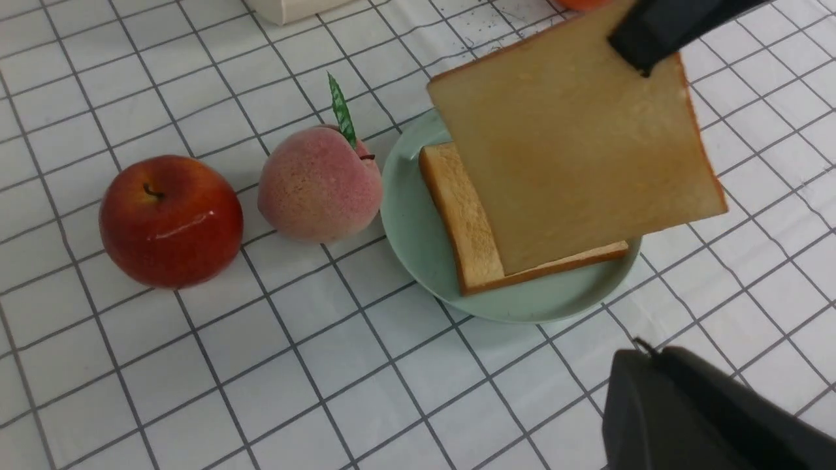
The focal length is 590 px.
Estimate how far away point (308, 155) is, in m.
0.356
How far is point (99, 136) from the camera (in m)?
0.449
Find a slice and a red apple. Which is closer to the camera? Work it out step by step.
Slice: at (576, 132), depth ≈ 28.1 cm
Red apple: at (170, 214), depth ≈ 32.7 cm
Comparison: 28.1 < 32.7
Closer to the camera: slice
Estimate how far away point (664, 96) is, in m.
0.263
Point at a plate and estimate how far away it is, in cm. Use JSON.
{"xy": [552, 297], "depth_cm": 40.8}
